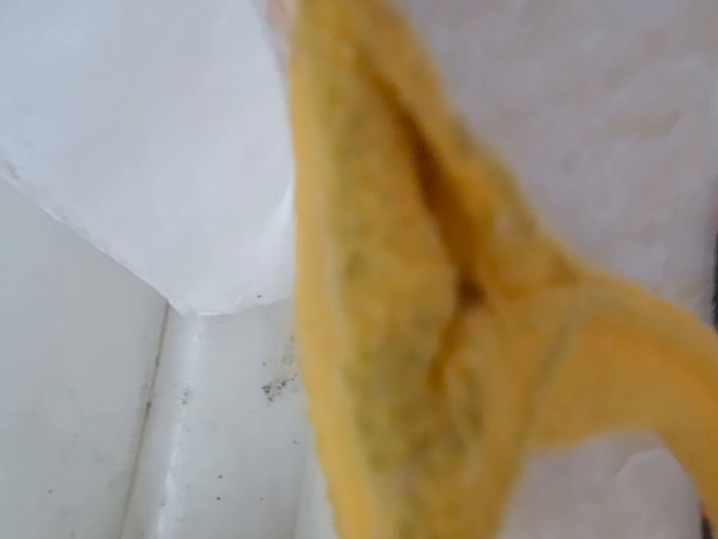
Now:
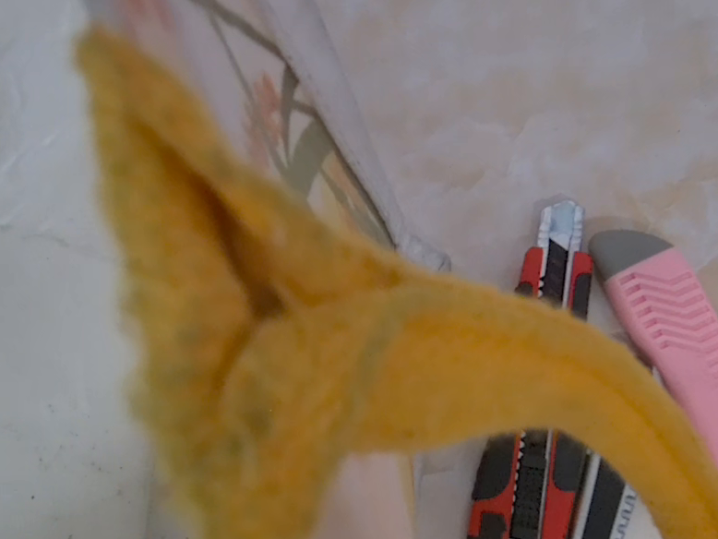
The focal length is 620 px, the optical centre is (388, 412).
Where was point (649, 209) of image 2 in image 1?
out of view
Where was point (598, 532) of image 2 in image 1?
out of view
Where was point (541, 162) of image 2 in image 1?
out of view
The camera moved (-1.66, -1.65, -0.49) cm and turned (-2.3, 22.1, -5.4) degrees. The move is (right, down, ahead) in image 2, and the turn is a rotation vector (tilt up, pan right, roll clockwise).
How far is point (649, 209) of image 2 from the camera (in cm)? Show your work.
In image 1: out of view, so can't triangulate
Estimated depth ≈ 28.4 cm
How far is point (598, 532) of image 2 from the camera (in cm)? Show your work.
In image 1: out of view, so can't triangulate
Estimated depth ≈ 25.4 cm
